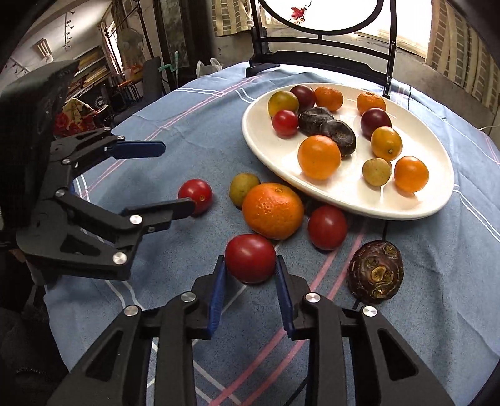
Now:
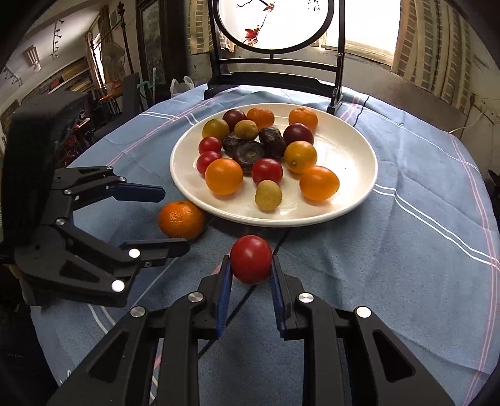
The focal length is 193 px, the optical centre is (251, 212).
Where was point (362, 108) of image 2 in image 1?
[409, 98]
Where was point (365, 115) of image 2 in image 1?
[414, 107]
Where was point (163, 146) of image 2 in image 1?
[213, 121]
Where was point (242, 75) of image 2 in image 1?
[286, 55]
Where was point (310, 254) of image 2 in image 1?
[412, 249]
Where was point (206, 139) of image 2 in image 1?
[280, 113]
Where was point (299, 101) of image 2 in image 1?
[350, 86]
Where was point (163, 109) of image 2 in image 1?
[202, 85]
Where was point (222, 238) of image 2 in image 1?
hidden
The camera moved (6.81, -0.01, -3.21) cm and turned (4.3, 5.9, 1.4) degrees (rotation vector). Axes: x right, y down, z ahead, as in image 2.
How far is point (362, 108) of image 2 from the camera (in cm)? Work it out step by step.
Same point in image 1: (409, 98)
Lens distortion: too large to triangulate
Depth ≈ 38.7 cm
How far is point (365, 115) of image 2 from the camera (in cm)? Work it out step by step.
Same point in image 1: (414, 107)
Lens distortion: too large to triangulate
Depth ≈ 35.8 cm
